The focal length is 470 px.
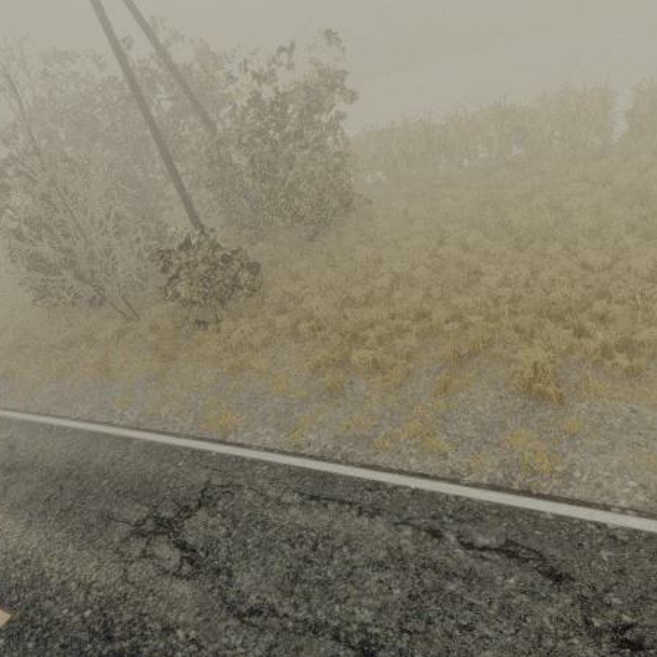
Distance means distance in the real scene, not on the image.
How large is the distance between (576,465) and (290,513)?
4.25 m

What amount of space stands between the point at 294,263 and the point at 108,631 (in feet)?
34.3

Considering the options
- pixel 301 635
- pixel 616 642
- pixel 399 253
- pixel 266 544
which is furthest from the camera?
pixel 399 253

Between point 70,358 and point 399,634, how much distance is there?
13473mm

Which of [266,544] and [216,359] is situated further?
[216,359]

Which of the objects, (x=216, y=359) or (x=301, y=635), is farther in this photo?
(x=216, y=359)

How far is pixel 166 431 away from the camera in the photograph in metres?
10.2

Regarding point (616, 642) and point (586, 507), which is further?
point (586, 507)

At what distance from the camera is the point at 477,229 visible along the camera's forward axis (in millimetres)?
12750

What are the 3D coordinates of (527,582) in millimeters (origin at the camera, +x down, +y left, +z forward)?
(2929, -2306, 5182)

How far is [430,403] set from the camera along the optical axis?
8240 millimetres

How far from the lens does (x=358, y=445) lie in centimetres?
810

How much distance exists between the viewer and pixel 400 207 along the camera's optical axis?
50.6ft

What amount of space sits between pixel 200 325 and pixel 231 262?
2.10 meters

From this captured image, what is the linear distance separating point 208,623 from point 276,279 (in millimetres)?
10196

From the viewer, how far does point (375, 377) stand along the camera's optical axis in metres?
9.46

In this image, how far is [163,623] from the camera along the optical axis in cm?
635

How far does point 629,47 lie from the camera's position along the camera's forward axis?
83.7ft

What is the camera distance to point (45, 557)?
8121 mm

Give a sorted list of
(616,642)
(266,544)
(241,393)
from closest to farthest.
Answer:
(616,642), (266,544), (241,393)

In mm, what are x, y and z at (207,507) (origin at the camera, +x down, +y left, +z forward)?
(2953, 1960, 7851)

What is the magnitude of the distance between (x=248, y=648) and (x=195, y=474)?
3499 millimetres
